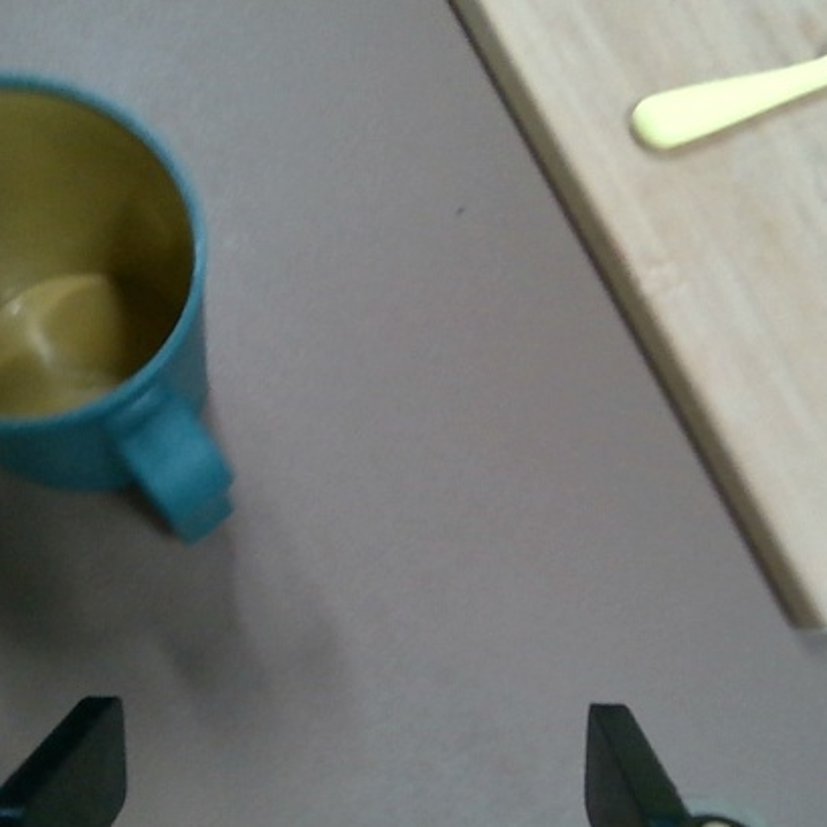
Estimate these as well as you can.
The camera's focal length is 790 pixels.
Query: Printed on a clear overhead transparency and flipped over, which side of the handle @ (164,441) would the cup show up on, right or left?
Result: right
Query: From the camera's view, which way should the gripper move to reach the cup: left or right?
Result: left
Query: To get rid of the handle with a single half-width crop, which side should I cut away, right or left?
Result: left
